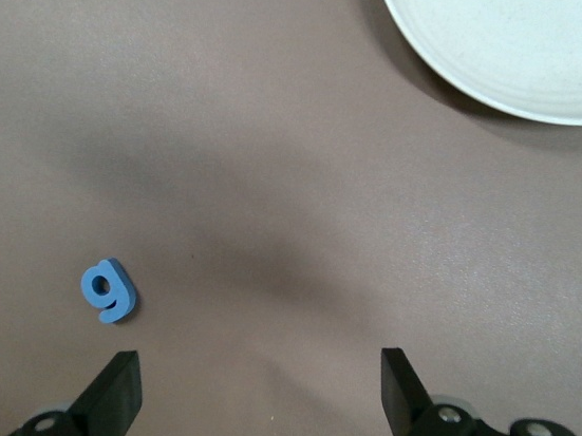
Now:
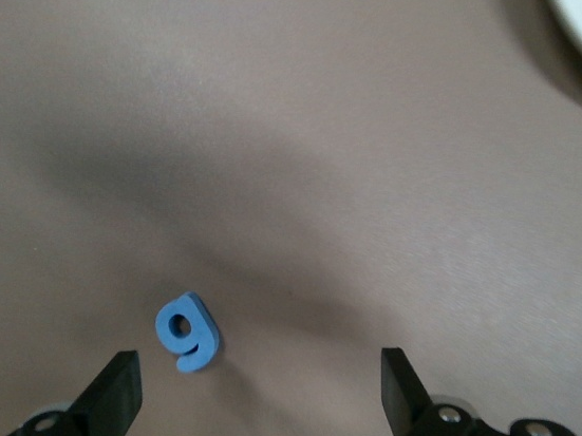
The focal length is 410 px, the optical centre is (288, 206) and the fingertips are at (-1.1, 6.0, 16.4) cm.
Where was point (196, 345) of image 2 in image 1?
[115, 301]
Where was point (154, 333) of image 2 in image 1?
[80, 291]
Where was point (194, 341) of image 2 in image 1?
[113, 298]
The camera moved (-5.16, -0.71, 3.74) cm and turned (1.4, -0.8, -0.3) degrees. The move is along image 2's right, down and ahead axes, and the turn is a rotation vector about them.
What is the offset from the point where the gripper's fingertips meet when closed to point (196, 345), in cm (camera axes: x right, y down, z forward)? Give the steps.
Same point in image 1: (115, 301)
Lens distortion: small
With the camera's turn undone = (115, 301) rotated by (-1.4, 0.8, 0.3) degrees = (120, 310)
Disparity in x = 120 - 196 = -76 px
Pixels from centre = 120 - 288 = -168 px
Depth = (focal length * move right - pixels from centre * move ahead) / disparity = (410 * (-5.16) - (-168) * 3.74) / (-76) = (-2115.6 - (-628.32)) / (-76) = -1487.28 / (-76) = 19.6 cm
Right of the camera = (x - centre x) * depth / focal length = (196 - 288) * 19.6 / 410 = -4.4 cm
Down from the camera = (y - centre y) * depth / focal length = (345 - 206) * 19.6 / 410 = 6.6 cm
Offset = (right, down, depth) - fingertips = (-4.4, 6.6, 19.6) - (-1.1, 6.0, 16.4) = (-3.3, 0.6, 3.2) cm
Between the fingers? no
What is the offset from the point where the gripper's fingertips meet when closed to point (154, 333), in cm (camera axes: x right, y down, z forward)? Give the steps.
Same point in image 1: (80, 291)
Lens distortion: small
With the camera's turn undone = (80, 291) rotated by (-1.4, 0.8, 0.3) degrees = (86, 300)
Disparity in x = 86 - 154 = -68 px
Pixels from centre = 86 - 288 = -202 px
Depth = (focal length * move right - pixels from centre * move ahead) / disparity = (410 * (-5.16) - (-202) * 3.74) / (-68) = (-2115.6 - (-755.48)) / (-68) = -1360.12 / (-68) = 20.0 cm
Right of the camera = (x - centre x) * depth / focal length = (154 - 288) * 20.0 / 410 = -6.5 cm
Down from the camera = (y - centre y) * depth / focal length = (333 - 206) * 20.0 / 410 = 6.2 cm
Offset = (right, down, depth) - fingertips = (-6.5, 6.2, 20.0) - (-1.1, 6.0, 16.4) = (-5.4, 0.2, 3.6) cm
Between the fingers? no
